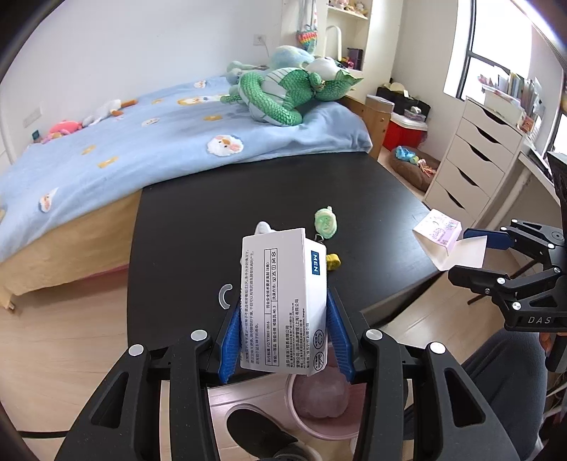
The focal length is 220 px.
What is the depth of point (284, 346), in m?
0.091
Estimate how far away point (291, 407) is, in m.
0.300
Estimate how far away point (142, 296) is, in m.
0.245
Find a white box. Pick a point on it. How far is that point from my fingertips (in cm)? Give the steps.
Where the fingertips would meet: pixel (285, 297), depth ≈ 13.1 cm
White box: pixel (284, 266), depth ≈ 10.1 cm
Ahead = object depth - fingertip depth = 10.1 - 13.1 = -3.0 cm
Right of the fingertips ≈ -0.1 cm
Down from the fingertips ≈ -2.3 cm
Total distance = √(ahead² + right² + down²) = √((-3.0)² + (-0.1)² + (-2.3)²) = 3.8 cm
